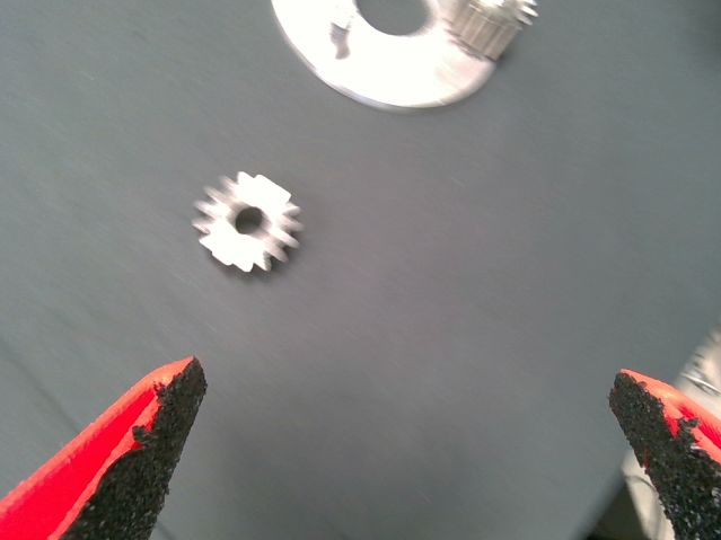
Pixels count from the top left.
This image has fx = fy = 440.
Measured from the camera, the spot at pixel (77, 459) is 7 centimetres away.
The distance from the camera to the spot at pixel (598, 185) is 27 centimetres.
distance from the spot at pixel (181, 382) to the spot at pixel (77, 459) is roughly 2 centimetres
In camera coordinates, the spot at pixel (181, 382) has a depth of 9 centimetres.
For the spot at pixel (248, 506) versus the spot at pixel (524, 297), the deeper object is the spot at pixel (524, 297).
